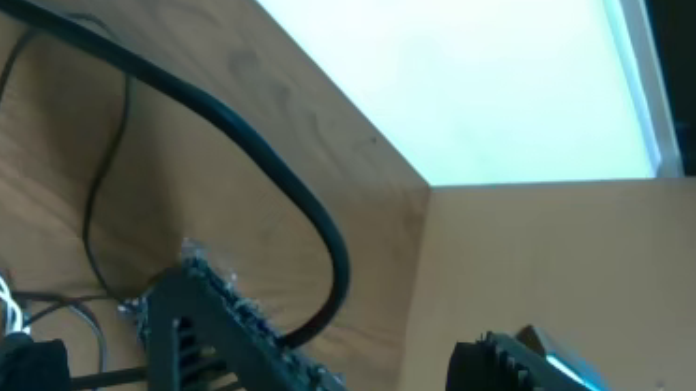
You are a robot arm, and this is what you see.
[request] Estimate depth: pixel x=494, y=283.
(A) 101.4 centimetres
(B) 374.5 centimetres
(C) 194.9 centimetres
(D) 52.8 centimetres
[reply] A
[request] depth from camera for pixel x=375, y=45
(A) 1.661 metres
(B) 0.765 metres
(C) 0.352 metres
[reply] B
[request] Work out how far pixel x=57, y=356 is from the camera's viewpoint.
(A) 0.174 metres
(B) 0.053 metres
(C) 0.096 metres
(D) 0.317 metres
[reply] C
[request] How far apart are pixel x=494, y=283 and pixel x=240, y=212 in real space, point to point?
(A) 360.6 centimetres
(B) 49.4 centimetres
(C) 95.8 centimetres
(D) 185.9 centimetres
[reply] B
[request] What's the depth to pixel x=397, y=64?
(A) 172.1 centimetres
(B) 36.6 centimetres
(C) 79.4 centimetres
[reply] C
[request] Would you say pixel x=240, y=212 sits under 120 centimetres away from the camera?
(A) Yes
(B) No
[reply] A
